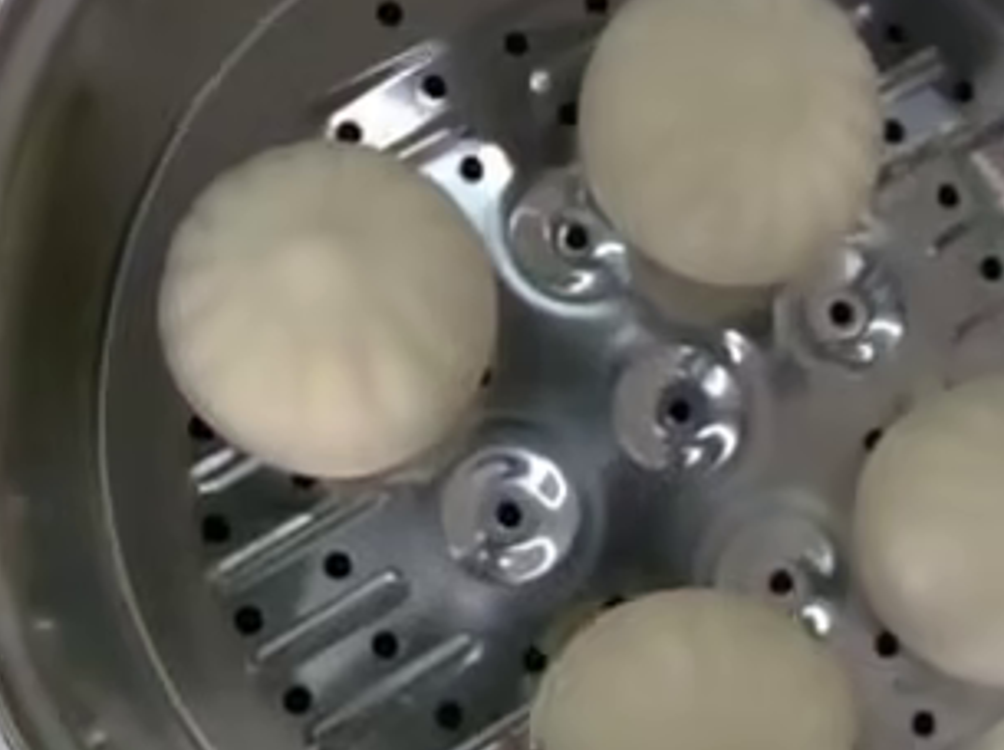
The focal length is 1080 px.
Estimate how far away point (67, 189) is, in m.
0.23
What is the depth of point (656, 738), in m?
0.22
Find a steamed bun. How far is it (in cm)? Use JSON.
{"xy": [330, 277], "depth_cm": 23.0}
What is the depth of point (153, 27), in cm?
23.1
